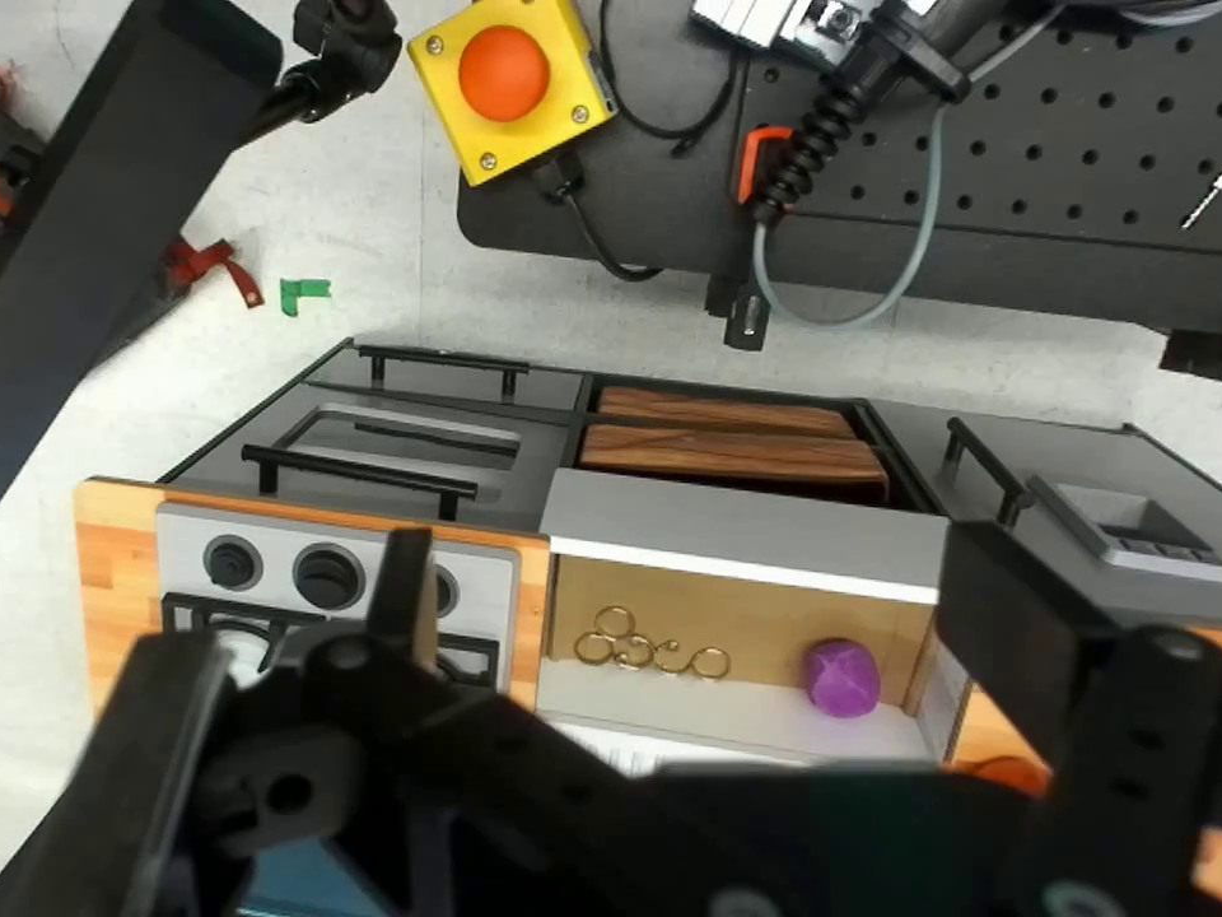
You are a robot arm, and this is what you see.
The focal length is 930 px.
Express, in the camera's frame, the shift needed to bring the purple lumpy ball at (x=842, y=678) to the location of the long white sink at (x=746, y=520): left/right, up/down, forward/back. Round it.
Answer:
left: 8 cm, up: 13 cm, forward: 1 cm
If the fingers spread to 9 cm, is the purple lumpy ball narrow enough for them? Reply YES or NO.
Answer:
YES
